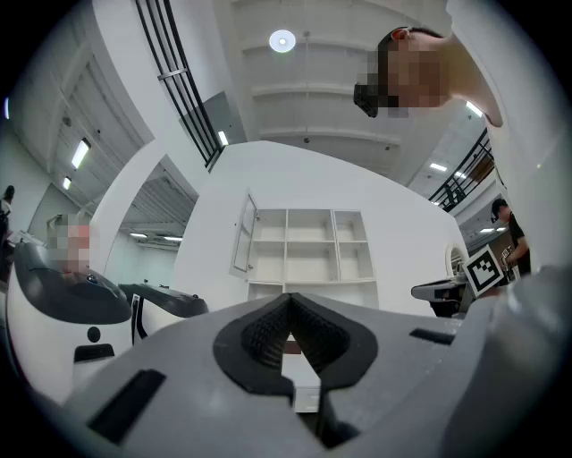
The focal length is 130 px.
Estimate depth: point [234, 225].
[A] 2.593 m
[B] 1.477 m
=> [B] 1.477 m
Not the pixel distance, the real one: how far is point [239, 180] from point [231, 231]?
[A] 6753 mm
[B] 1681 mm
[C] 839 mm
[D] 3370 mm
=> [C] 839 mm
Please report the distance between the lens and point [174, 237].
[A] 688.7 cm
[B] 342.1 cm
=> [B] 342.1 cm
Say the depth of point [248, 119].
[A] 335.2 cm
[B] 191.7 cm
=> [A] 335.2 cm
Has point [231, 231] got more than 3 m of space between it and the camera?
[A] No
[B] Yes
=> [A] No
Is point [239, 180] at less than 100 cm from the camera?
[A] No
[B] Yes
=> [A] No
